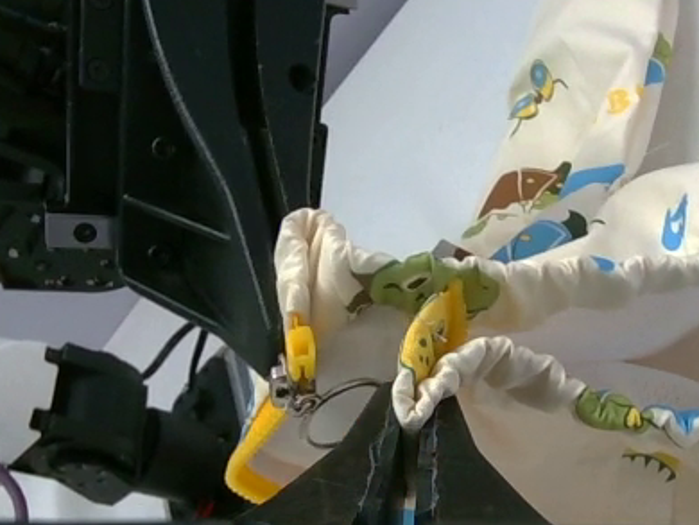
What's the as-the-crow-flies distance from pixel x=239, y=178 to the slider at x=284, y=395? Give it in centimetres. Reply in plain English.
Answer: The real-world distance between pixel x=239, y=178 and the slider at x=284, y=395 is approximately 5.0 centimetres.
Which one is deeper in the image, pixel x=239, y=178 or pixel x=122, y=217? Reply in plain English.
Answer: For pixel x=122, y=217 versus pixel x=239, y=178, the deeper object is pixel x=122, y=217.
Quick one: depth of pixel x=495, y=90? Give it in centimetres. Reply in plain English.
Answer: Pixel x=495, y=90 lies at roughly 49.0 centimetres from the camera.
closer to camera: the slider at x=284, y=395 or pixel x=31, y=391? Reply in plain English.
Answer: From the camera's viewpoint, the closer of the slider at x=284, y=395 and pixel x=31, y=391 is the slider at x=284, y=395.
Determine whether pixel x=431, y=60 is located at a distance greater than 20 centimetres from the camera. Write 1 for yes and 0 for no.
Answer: 1
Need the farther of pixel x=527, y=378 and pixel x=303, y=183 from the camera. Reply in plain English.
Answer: From the camera's viewpoint, the farther of pixel x=527, y=378 and pixel x=303, y=183 is pixel x=303, y=183.
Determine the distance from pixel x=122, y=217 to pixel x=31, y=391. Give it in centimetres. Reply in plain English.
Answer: The distance from pixel x=122, y=217 to pixel x=31, y=391 is 30.5 centimetres.
